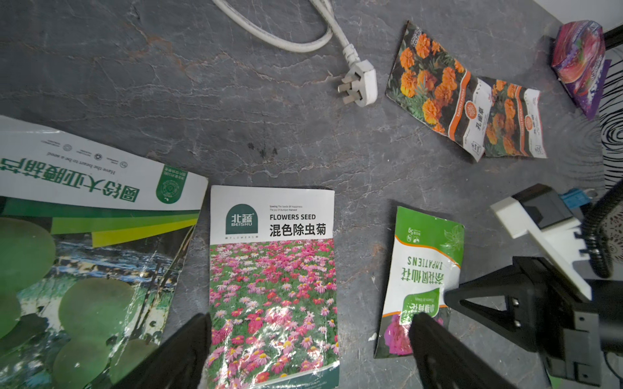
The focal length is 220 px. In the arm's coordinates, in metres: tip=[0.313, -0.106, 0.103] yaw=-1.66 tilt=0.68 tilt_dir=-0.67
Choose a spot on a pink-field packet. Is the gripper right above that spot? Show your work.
Pink-field packet: at (273, 307)
Going straight down, the gripper lands at: (263, 271)
Gap right in the picture ≈ 0.010 m
Gap up in the picture ≈ -0.028 m
Picture right, in the arm's axes = (cos(yaw), sin(yaw)) = (cos(-1.66), sin(-1.66)) = (-0.089, -0.996)
Picture up, in the arm's axes = (-sin(yaw), cos(yaw)) = (0.996, -0.089)
Move = gap right × picture right + gap up × picture up = 0.010 × (-0.089, -0.996) + (-0.028) × (0.996, -0.089) = (-0.029, -0.007) m
Target = tip + move = (0.313, -0.106) + (-0.029, -0.007) = (0.284, -0.113) m
Length of the move = √((-0.029)² + (-0.007)²) = 0.030 m
Lined up (within 0.02 m)? 0.030 ≥ 0.02, so no
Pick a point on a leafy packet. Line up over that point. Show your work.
Leafy packet: at (427, 254)
Going straight down, the gripper lands at: (263, 271)
Gap right in the picture ≈ 0.188 m
Gap up in the picture ≈ 0.002 m
Picture right, in the arm's axes = (cos(yaw), sin(yaw)) = (cos(-1.66), sin(-1.66)) = (-0.089, -0.996)
Picture up, in the arm's axes = (-sin(yaw), cos(yaw)) = (0.996, -0.089)
Move = gap right × picture right + gap up × picture up = 0.188 × (-0.089, -0.996) + 0.002 × (0.996, -0.089) = (-0.015, -0.187) m
Target = tip + move = (0.313, -0.106) + (-0.015, -0.187) = (0.298, -0.293) m
Length of the move = √((-0.015)² + (-0.187)²) = 0.188 m
Lined up before moving (within 0.02 m)? 0.188 ≥ 0.02, so no
